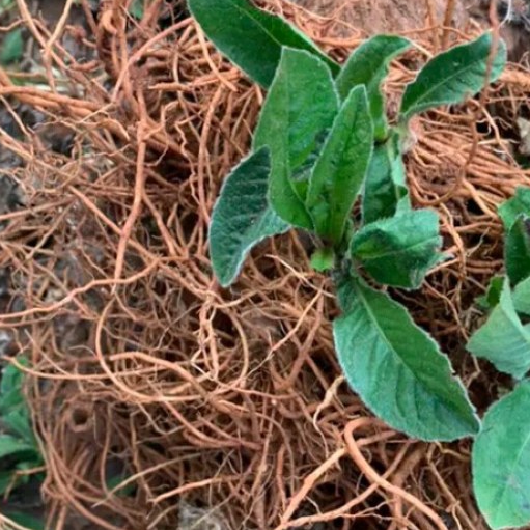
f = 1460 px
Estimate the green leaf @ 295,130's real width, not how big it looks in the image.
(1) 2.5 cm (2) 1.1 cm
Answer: (1) 2.5 cm
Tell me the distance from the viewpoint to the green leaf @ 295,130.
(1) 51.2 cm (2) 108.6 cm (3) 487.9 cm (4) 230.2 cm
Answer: (1) 51.2 cm
